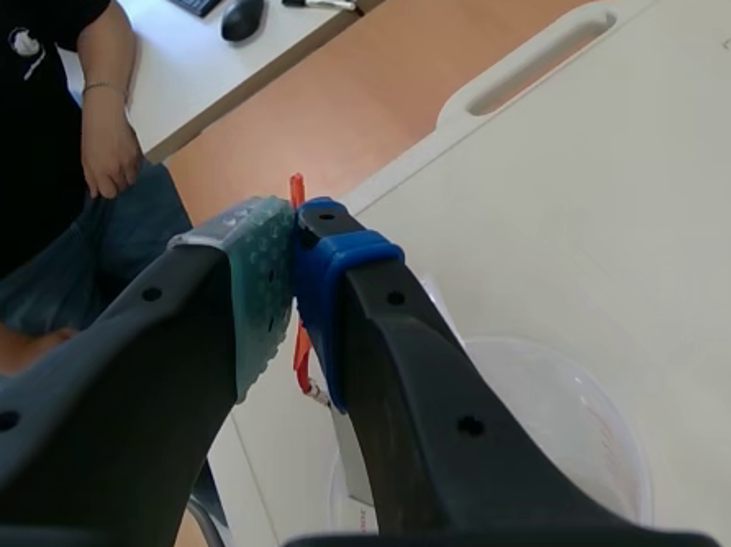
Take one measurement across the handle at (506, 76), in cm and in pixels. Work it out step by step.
Real span ~ 12.9 cm
Endpoints: (438, 124), (615, 2)
Span in pixels = sqrt((615 - 438)**2 + (124 - 2)**2) = 215 px
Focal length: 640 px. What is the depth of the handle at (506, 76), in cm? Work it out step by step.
Depth = focal length * real span / span in pixels = 640 * 12.9 / 215 = 38.4 cm
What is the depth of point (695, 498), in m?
0.229
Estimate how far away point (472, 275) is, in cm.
31.8
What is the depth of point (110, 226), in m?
1.101
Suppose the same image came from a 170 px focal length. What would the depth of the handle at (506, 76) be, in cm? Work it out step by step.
Depth = focal length * real span / span in pixels = 170 * 12.9 / 215 = 10.2 cm
